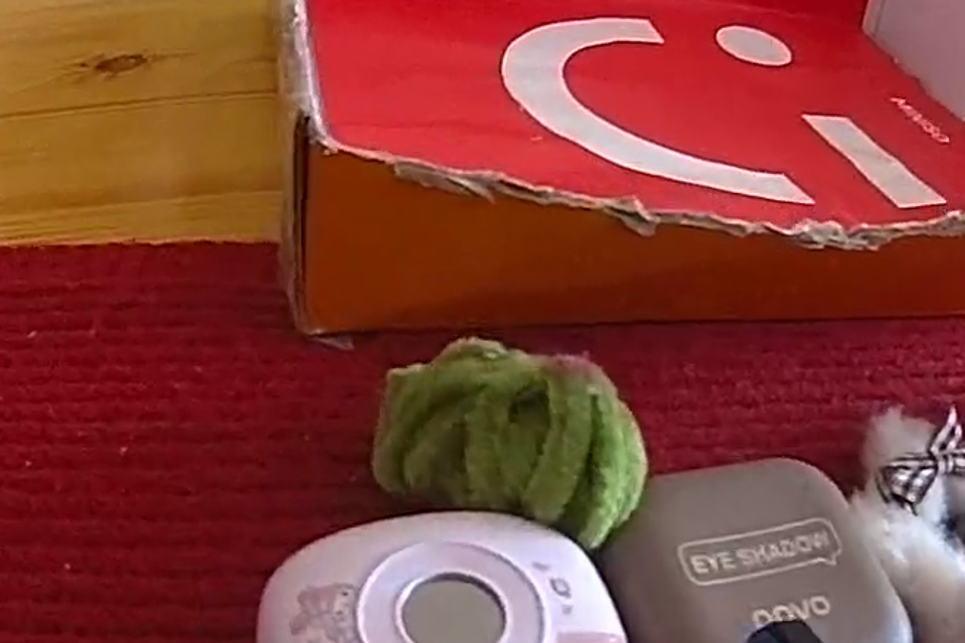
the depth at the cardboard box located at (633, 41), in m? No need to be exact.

about 0.31 m

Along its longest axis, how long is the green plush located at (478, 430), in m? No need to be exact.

about 0.04 m

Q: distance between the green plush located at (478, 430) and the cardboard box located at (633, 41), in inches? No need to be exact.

about 10 in

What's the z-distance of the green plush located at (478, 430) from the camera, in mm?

about 132 mm

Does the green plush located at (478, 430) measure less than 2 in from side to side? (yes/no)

yes

